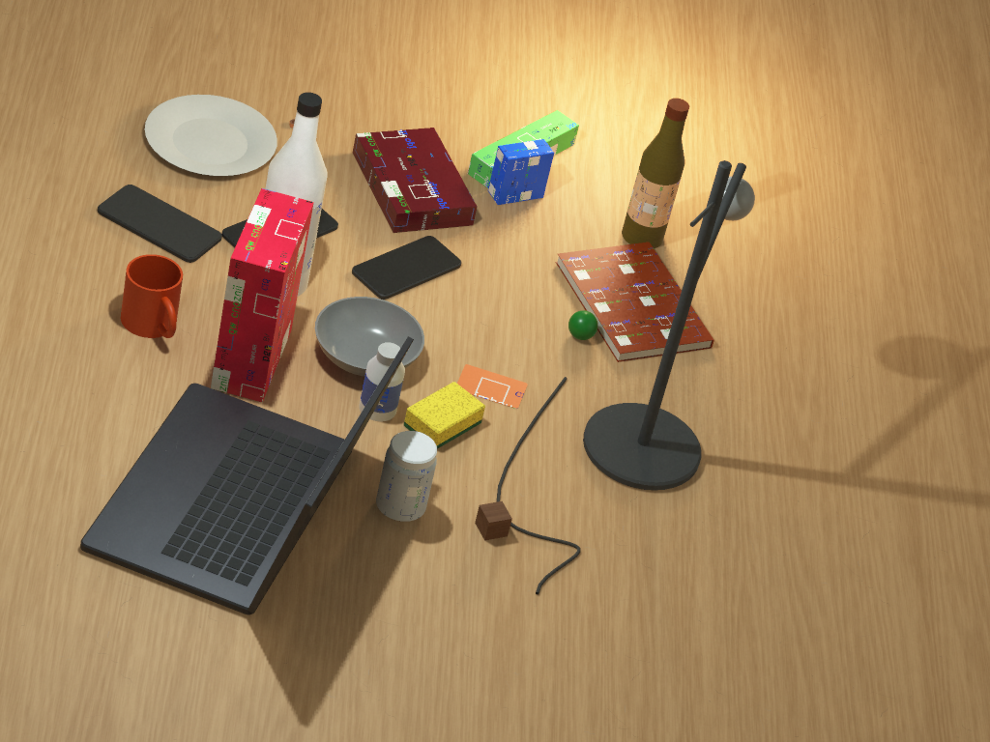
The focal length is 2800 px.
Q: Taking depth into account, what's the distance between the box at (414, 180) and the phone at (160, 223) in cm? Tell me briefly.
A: Straight line: 37 cm.
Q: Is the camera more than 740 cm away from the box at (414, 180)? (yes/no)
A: no
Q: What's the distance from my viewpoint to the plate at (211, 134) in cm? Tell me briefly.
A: Depth: 393 cm.
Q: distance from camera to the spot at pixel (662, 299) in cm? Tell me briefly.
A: 381 cm.
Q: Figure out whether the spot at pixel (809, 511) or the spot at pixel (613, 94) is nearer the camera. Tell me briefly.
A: The spot at pixel (809, 511), I think.
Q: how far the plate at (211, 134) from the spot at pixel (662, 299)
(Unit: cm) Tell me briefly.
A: That's roughly 68 cm.
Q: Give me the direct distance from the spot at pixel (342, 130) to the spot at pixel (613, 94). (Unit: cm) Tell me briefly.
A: Approximately 44 cm.
